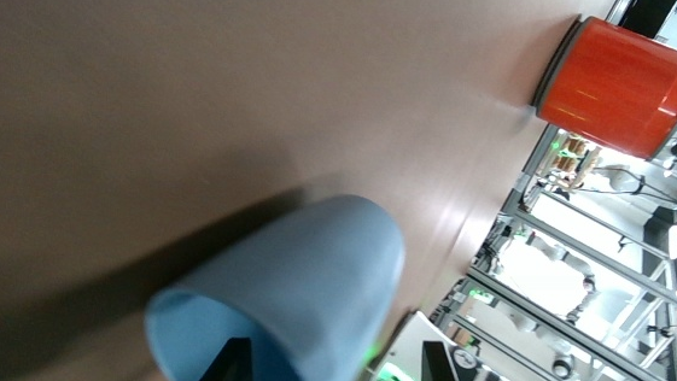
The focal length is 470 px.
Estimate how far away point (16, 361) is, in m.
0.13
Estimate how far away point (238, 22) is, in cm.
13.9
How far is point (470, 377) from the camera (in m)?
0.76
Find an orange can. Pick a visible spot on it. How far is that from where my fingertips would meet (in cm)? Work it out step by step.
Where the fingertips would meet: at (336, 379), depth ≈ 16.4 cm
Orange can: at (616, 86), depth ≈ 70.7 cm
Forward = object depth − fingertip depth = 70.7 − 16.4 = 54.3 cm
Right of the fingertips ≈ 39.1 cm
Down from the fingertips ≈ -24.0 cm
Total distance = √(forward² + right² + down²) = √(54.3² + 39.1² + (-24.0)²) = 71.1 cm
